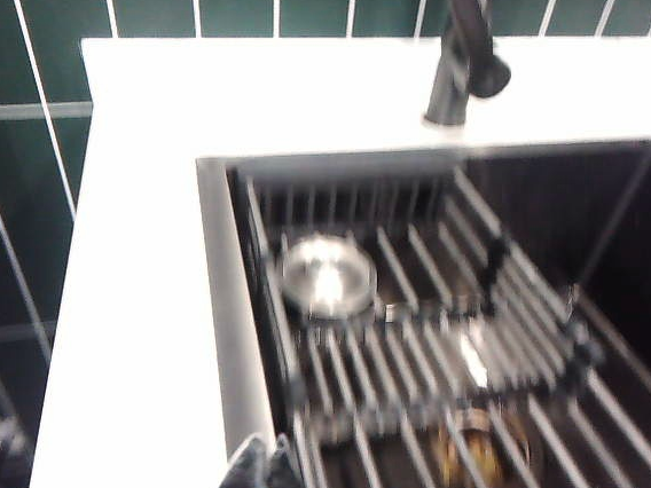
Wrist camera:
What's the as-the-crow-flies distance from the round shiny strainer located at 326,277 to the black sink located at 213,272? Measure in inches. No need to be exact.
5in.
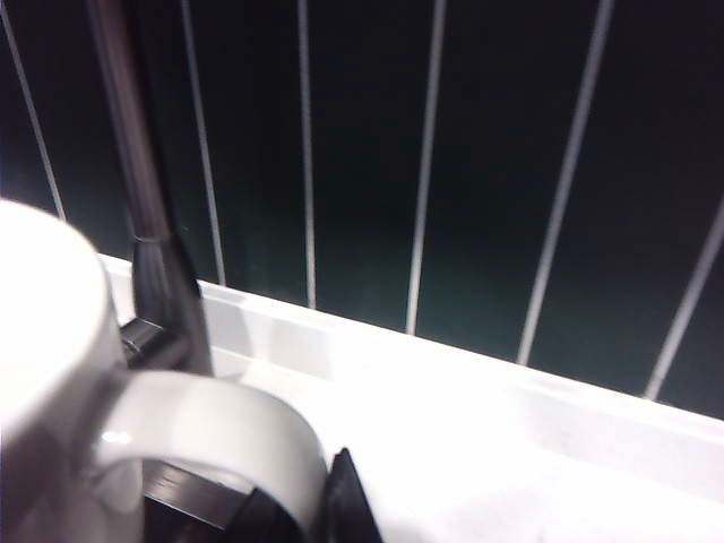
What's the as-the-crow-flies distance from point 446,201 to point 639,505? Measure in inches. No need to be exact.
9in.
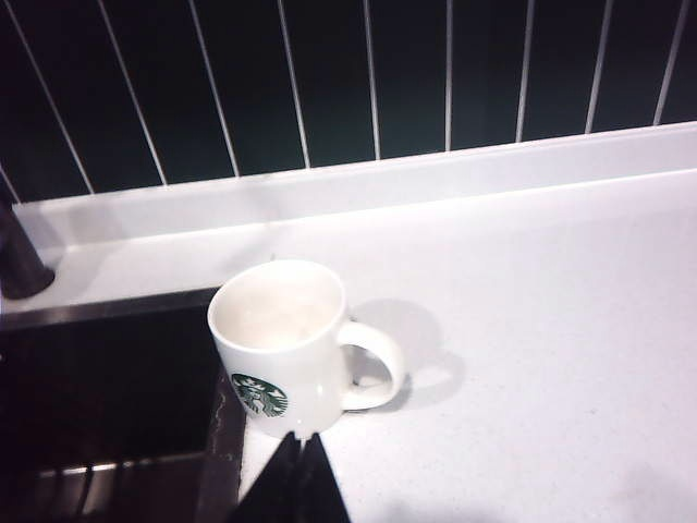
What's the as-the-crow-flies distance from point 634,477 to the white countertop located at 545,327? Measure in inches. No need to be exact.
5in.
